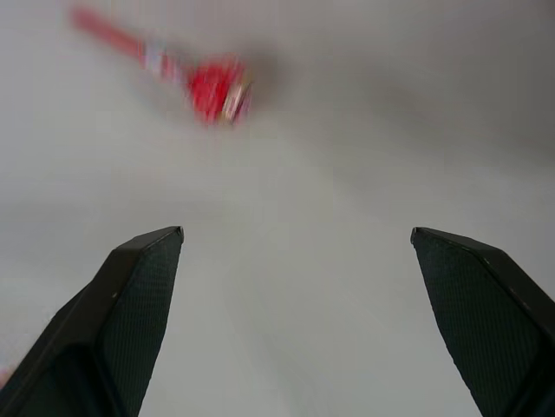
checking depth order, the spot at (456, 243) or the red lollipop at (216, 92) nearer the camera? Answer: It looks like the spot at (456, 243) is nearer.
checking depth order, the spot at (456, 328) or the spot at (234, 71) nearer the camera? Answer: It looks like the spot at (456, 328) is nearer.
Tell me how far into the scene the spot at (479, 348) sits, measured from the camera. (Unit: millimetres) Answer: The spot at (479, 348) sits about 71 mm away.
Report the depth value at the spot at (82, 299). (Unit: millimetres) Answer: 62 mm or so.
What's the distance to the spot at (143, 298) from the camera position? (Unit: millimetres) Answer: About 72 mm.
